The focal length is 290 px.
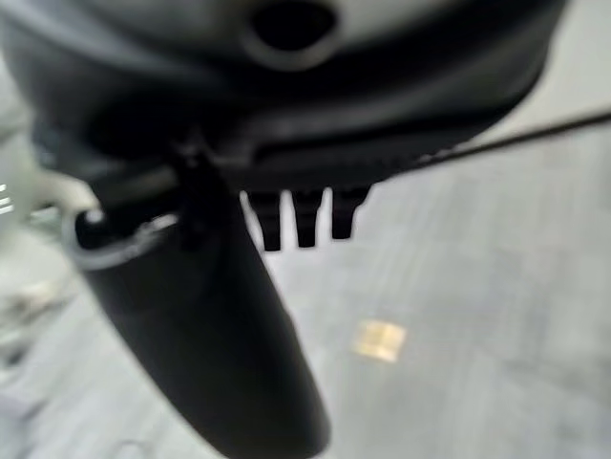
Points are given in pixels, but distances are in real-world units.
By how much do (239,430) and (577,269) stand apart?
85.1cm

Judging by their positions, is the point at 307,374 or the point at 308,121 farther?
the point at 307,374

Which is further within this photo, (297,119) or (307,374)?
(307,374)

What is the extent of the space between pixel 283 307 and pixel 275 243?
0.03 metres

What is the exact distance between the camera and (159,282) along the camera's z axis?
0.07 meters

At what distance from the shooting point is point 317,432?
111 mm

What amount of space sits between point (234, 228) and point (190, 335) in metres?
0.03

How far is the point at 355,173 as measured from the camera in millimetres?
67

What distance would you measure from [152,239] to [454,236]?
984 mm

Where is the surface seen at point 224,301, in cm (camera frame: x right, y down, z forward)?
(-2.2, 1.7, 7.9)

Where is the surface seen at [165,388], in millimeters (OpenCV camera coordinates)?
(-37, 40, 77)

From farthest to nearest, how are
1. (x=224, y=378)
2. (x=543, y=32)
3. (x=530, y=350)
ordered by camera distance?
(x=530, y=350) > (x=224, y=378) > (x=543, y=32)

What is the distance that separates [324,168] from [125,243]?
0.05m

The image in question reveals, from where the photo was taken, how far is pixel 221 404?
0.08 metres

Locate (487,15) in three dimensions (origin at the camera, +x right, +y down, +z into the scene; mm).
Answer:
(28, -34, 44)

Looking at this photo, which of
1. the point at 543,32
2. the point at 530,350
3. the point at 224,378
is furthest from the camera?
the point at 530,350

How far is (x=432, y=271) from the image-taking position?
88.5 centimetres

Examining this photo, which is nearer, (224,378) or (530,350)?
(224,378)

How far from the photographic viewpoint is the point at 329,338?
3.217ft

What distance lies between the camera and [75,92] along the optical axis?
0.05 metres

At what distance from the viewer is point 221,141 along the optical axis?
0.06 metres

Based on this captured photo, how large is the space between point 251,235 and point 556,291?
823 millimetres

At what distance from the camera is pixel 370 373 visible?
0.81 meters
